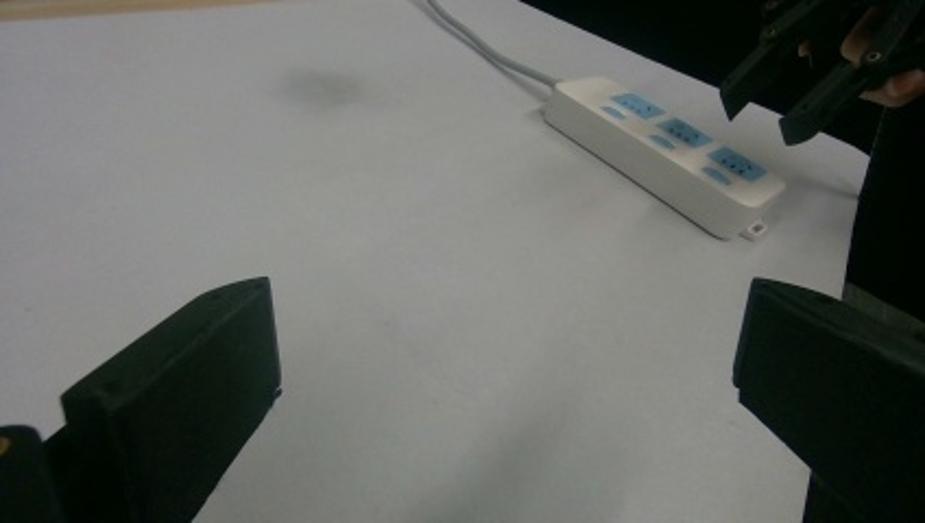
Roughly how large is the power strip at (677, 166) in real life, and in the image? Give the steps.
Actual size ≈ 16.5 cm
Edges: (553, 94), (762, 215)
Apparent size = sqrt((762 - 553)^2 + (215 - 94)^2) = 241 px
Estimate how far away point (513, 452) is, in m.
0.170
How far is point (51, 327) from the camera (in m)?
0.167
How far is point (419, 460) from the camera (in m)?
0.161
